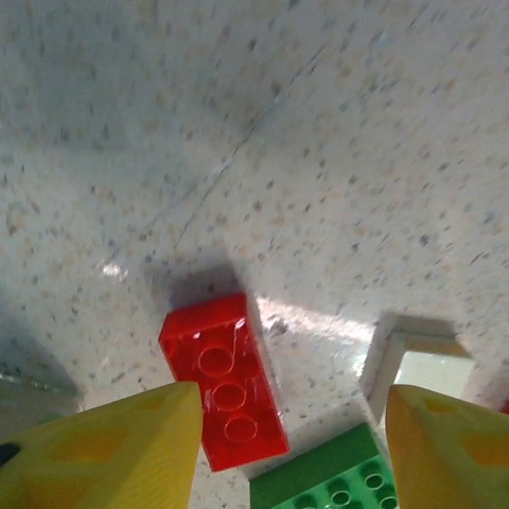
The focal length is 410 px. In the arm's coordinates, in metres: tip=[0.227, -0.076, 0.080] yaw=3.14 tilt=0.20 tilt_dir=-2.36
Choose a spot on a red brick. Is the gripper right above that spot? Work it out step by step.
Red brick: at (226, 380)
Where the gripper would land: (267, 281)
Error right in the picture ≈ -0.017 m
Error up in the picture ≈ -0.028 m
Picture right, in the arm's axes = (cos(yaw), sin(yaw)) = (cos(3.14), sin(3.14)) = (-1.000, 0.002)
Picture up, in the arm's axes = (-sin(yaw), cos(yaw)) = (-0.002, -1.000)
Move = error right × picture right + error up × picture up = -0.017 × (-1.000, 0.002) + (-0.028) × (-0.002, -1.000) = (0.017, 0.028) m
Goal = tip + move = (0.227, -0.076) + (0.017, 0.028) = (0.244, -0.048) m
Length of the move = √(0.017² + 0.028²) = 0.033 m
Lined up (within 0.02 m)? 0.033 ≥ 0.02, so no
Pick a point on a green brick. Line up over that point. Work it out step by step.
Green brick: at (330, 483)
Where the gripper would land: (267, 281)
Error right in the picture ≈ 0.024 m
Error up in the picture ≈ -0.088 m
Picture right, in the arm's axes = (cos(yaw), sin(yaw)) = (cos(3.14), sin(3.14)) = (-1.000, 0.002)
Picture up, in the arm's axes = (-sin(yaw), cos(yaw)) = (-0.002, -1.000)
Move = error right × picture right + error up × picture up = 0.024 × (-1.000, 0.002) + (-0.088) × (-0.002, -1.000) = (-0.024, 0.088) m
Goal = tip + move = (0.227, -0.076) + (-0.024, 0.088) = (0.203, 0.012) m
Length of the move = √((-0.024)² + 0.088²) = 0.091 m
Lined up before the move (within 0.02 m)? 0.091 ≥ 0.02, so no
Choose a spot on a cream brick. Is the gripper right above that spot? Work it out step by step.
Cream brick: at (420, 366)
Where the gripper would land: (267, 281)
Error right in the picture ≈ 0.060 m
Error up in the picture ≈ -0.034 m
Picture right, in the arm's axes = (cos(yaw), sin(yaw)) = (cos(3.14), sin(3.14)) = (-1.000, 0.002)
Picture up, in the arm's axes = (-sin(yaw), cos(yaw)) = (-0.002, -1.000)
Move = error right × picture right + error up × picture up = 0.060 × (-1.000, 0.002) + (-0.034) × (-0.002, -1.000) = (-0.060, 0.034) m
Goal = tip + move = (0.227, -0.076) + (-0.060, 0.034) = (0.167, -0.042) m
Length of the move = √((-0.060)² + 0.034²) = 0.069 m
Lined up (within 0.02 m)? 0.069 ≥ 0.02, so no
